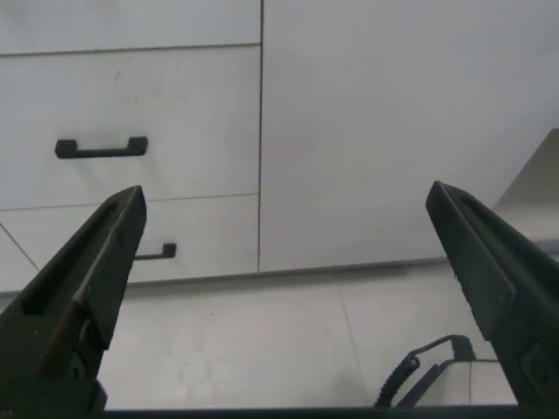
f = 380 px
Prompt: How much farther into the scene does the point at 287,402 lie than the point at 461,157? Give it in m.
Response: roughly 0.127 m

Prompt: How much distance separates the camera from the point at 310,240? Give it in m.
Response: roughly 0.658 m

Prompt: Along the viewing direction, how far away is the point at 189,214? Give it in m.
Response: roughly 0.562 m

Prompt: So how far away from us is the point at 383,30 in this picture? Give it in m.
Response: roughly 0.388 m

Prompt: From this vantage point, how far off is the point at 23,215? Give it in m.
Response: roughly 0.517 m

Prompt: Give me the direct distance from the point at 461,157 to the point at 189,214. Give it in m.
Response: roughly 0.398 m

